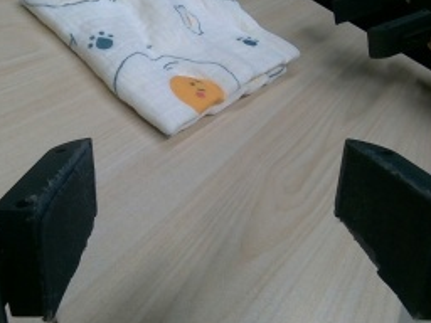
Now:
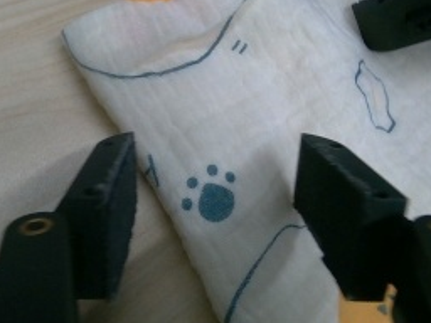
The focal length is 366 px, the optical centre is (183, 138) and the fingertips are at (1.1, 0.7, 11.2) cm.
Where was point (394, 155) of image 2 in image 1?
[204, 42]
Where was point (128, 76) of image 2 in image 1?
[57, 5]
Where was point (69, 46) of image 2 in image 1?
out of view
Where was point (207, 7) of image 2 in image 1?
out of view
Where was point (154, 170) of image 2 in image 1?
[73, 39]
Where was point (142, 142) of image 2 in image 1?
[66, 29]
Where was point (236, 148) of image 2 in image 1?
[113, 28]
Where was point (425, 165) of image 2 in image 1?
[221, 47]
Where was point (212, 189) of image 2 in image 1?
[102, 39]
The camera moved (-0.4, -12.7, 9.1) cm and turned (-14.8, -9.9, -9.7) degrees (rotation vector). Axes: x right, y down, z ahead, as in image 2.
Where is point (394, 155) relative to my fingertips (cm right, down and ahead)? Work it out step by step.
Same point in image 1: (204, 42)
Lens distortion: small
With the camera's turn undone = (204, 42) rotated by (14.8, 9.9, 9.7) degrees = (302, -62)
Parallax in y = -62 - 155 = -217 px
Pixels from centre = -62 - 138 = -200 px
Depth = (focal length * move down - pixels from centre * move ahead) / parallax = (366 * (-12.7) - (-200) * 9.1) / (-217) = (-4648.2 - (-1820)) / (-217) = -2828.2 / (-217) = 13.0 cm
Right of the camera = (x - centre x) * depth / focal length = (394 - 183) * 13.0 / 366 = 7.5 cm
Down from the camera = (y - centre y) * depth / focal length = (155 - 138) * 13.0 / 366 = 0.6 cm
From the fingertips = (right, down, depth) - fingertips = (7.5, 0.6, 13.0) - (1.1, 0.7, 11.2) = (6.4, -0.1, 1.8) cm
Between the fingers? no
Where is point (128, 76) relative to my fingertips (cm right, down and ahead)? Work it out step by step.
Same point in image 1: (57, 5)
Lens distortion: small
With the camera's turn undone = (57, 5) rotated by (14.8, 9.9, 9.7) degrees = (146, -124)
Parallax in y = -124 - 76 = -200 px
Pixels from centre = -124 - 138 = -262 px
Depth = (focal length * move down - pixels from centre * move ahead) / parallax = (366 * (-12.7) - (-262) * 9.1) / (-200) = (-4648.2 - (-2384.2)) / (-200) = -2264 / (-200) = 11.3 cm
Right of the camera = (x - centre x) * depth / focal length = (128 - 183) * 11.3 / 366 = -1.7 cm
Down from the camera = (y - centre y) * depth / focal length = (76 - 138) * 11.3 / 366 = -1.9 cm
From the fingertips = (right, down, depth) - fingertips = (-1.7, -1.9, 11.3) - (1.1, 0.7, 11.2) = (-2.8, -2.6, 0.1) cm
Between the fingers? no
